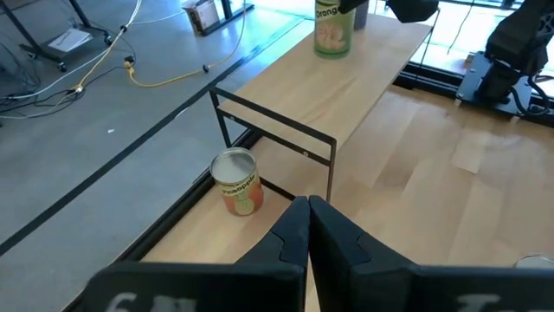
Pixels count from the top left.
**Sweeping the orange can at pixel x=234, y=169 away from the green-labelled can at pixel x=333, y=22 means moving it which way in the image, left or right?**
left

**Relative to the gripper in the camera image, which side does the orange can at pixel x=234, y=169 leave unoccupied, right or left?**
right

**If a conveyor moved the green-labelled can at pixel x=333, y=22 sideways until it reached the gripper, would it carry the green-labelled can at pixel x=333, y=22 left or right in the camera image?**
left

